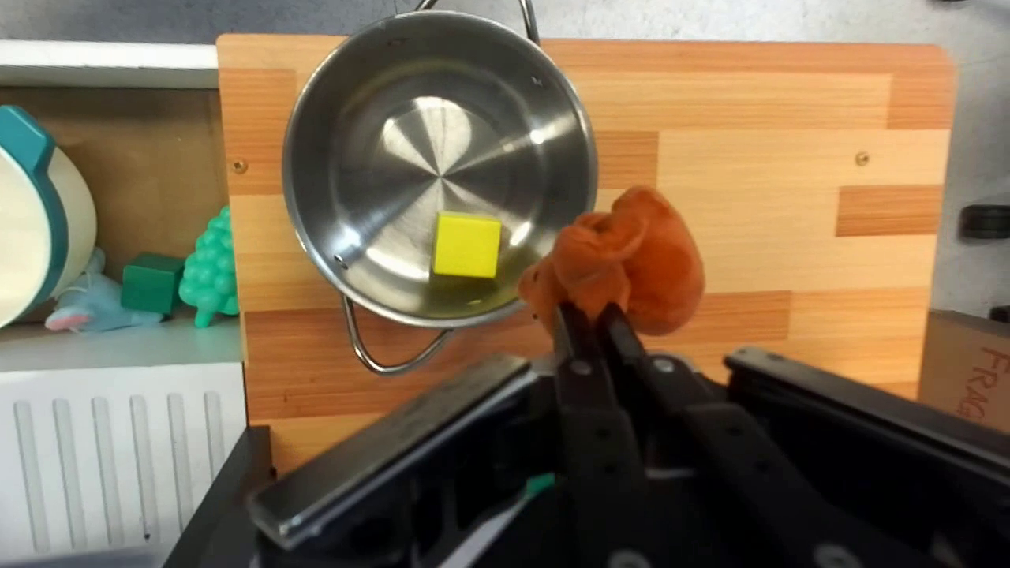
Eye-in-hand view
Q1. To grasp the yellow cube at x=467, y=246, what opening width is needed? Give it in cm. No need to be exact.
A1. 3 centimetres

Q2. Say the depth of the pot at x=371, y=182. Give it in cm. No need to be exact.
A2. 30 centimetres

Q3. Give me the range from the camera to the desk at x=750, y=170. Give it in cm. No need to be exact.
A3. 32 centimetres

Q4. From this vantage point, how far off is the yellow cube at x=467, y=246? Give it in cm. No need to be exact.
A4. 28 centimetres

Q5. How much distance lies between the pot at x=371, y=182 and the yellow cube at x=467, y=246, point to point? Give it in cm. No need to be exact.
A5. 6 centimetres

